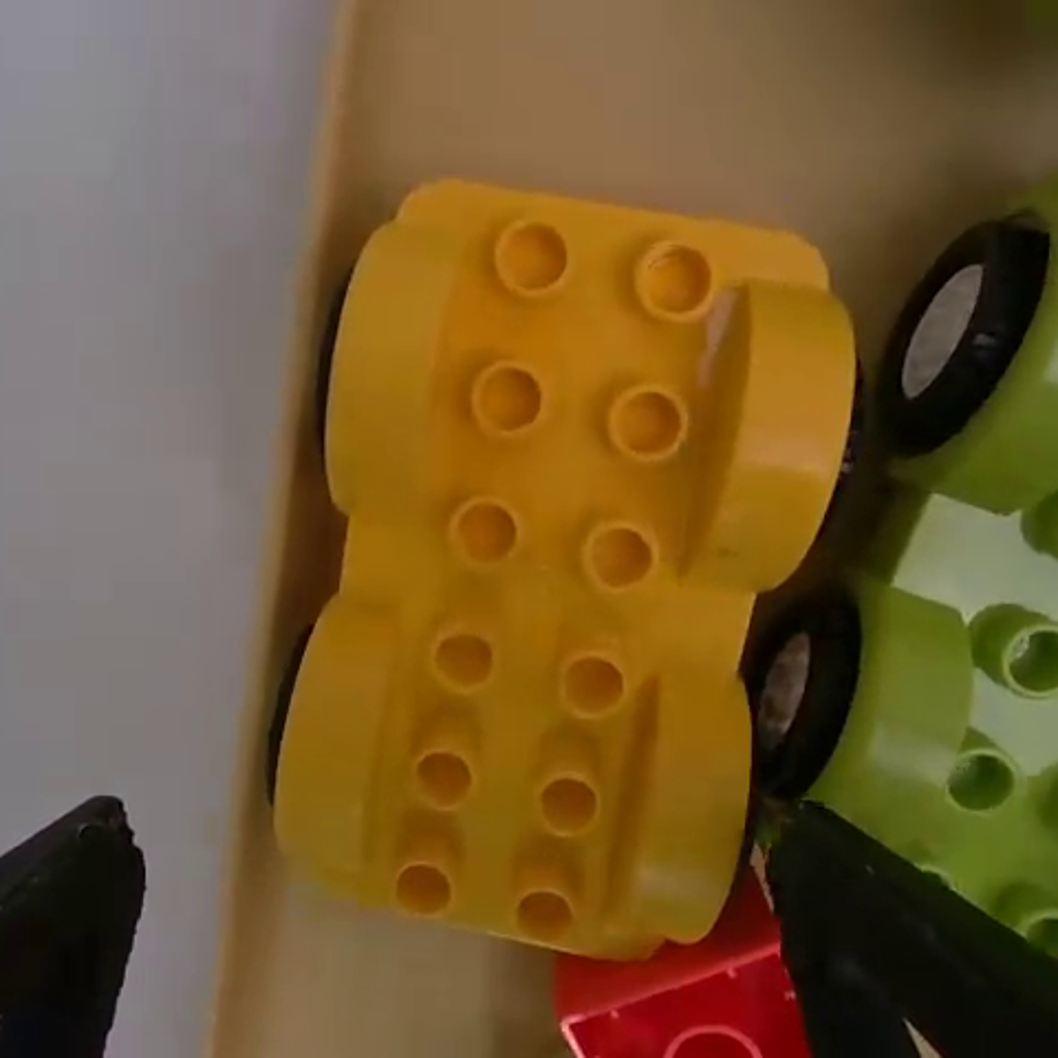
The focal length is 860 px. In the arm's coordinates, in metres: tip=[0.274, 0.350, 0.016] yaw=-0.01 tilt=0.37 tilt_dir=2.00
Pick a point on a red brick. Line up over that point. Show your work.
Red brick: pixel (693, 1006)
Going straight down, the gripper lands at: (472, 785)
Gap right in the picture ~ 0.029 m
Gap up in the picture ~ -0.031 m
Picture right, in the arm's axes = (cos(yaw), sin(yaw)) = (cos(-0.01), sin(-0.01)) = (1.000, -0.010)
Picture up, in the arm's axes = (-sin(yaw), cos(yaw)) = (0.010, 1.000)
Move = gap right * picture right + gap up * picture up = 0.029 * (1.000, -0.010) + (-0.031) * (0.010, 1.000) = (0.029, -0.031) m
Goal = tip + move = (0.274, 0.350) + (0.029, -0.031) = (0.303, 0.319) m
Distance to move = sqrt(0.029**2 + (-0.031)**2) = 0.042 m
Lined up before the move (within 0.02 m)? 0.042 >= 0.02, so no
